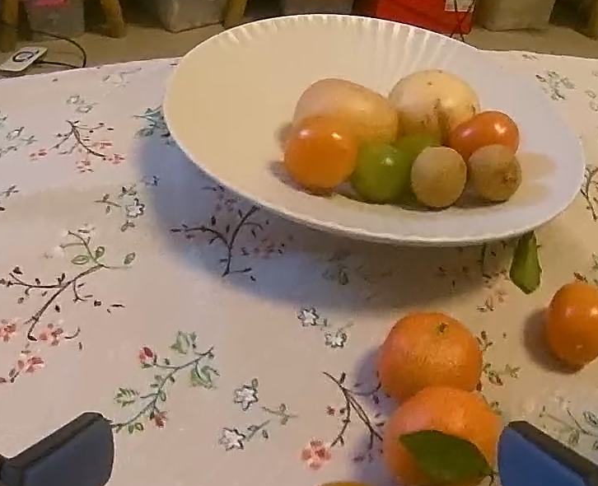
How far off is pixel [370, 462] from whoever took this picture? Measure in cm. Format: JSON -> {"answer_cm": 20.2}
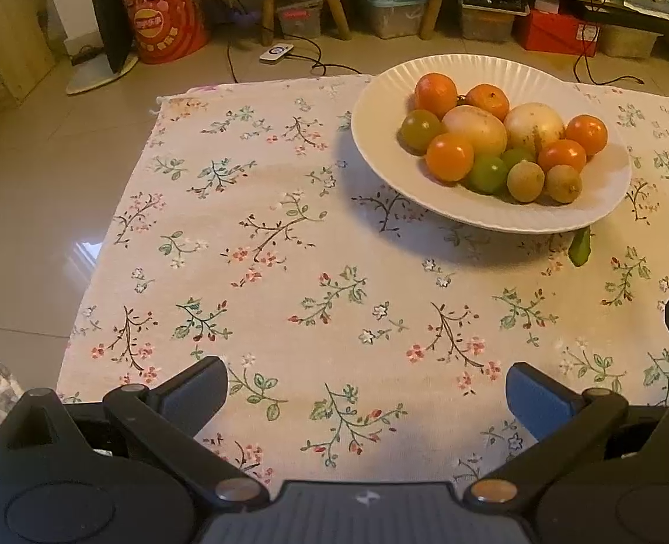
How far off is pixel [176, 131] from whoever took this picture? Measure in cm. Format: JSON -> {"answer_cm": 37.6}
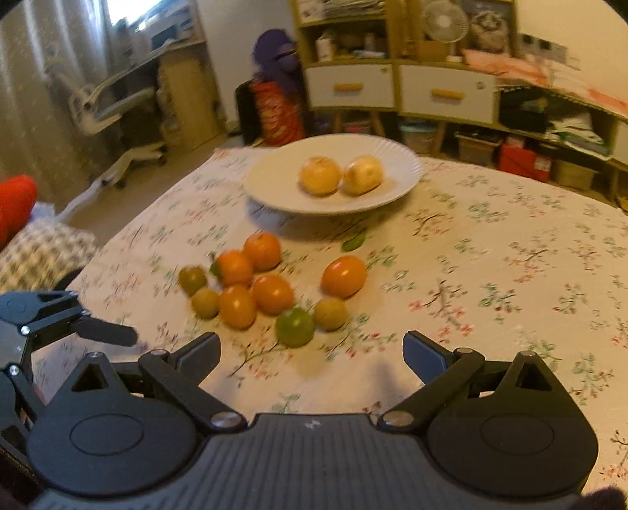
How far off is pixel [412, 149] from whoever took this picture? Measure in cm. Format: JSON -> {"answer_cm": 111.8}
